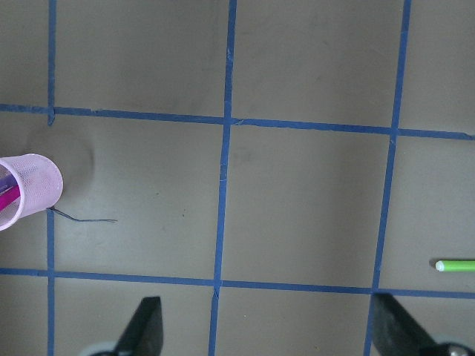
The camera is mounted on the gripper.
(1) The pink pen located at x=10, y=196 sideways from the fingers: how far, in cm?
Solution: 31.7 centimeters left
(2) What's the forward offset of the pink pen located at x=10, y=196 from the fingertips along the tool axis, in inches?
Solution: 11.7 inches
